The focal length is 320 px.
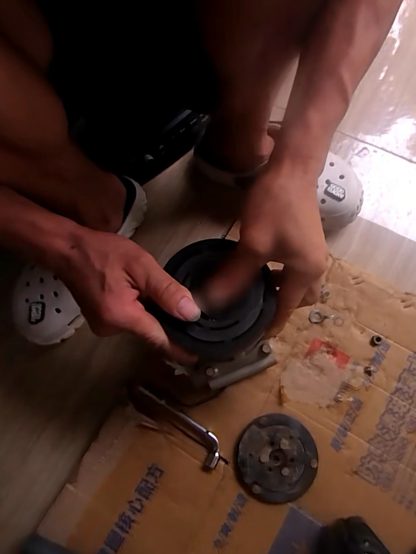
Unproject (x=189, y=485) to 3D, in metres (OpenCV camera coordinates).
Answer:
(-0.023, 0.266, 0.400)

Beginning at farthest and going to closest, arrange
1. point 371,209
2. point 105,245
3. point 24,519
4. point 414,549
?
point 371,209, point 24,519, point 414,549, point 105,245

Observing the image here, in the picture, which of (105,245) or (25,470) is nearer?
(105,245)

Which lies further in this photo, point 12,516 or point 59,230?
point 12,516

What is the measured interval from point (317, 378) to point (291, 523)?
179 mm

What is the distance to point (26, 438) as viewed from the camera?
1.461 ft

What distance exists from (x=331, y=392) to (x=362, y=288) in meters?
0.156

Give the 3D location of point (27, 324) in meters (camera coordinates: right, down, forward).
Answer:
(-0.243, 0.065, 0.447)

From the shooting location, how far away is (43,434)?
0.445 metres

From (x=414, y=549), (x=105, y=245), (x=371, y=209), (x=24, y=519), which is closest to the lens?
(x=105, y=245)

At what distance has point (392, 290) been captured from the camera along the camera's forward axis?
438 mm

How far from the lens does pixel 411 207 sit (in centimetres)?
48.6

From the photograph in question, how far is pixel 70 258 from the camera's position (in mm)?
271

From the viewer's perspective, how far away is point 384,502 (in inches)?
15.02

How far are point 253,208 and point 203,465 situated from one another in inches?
13.41

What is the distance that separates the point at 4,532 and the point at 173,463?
0.729 ft

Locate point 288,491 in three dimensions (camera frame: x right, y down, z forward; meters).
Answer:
(0.101, 0.269, 0.385)

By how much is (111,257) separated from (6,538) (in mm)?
407

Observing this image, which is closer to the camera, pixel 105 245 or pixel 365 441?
pixel 105 245

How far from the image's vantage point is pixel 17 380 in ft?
1.570

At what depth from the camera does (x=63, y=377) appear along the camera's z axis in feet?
1.549

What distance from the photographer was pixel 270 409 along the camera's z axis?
0.419m

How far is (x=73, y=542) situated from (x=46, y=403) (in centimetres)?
17.3
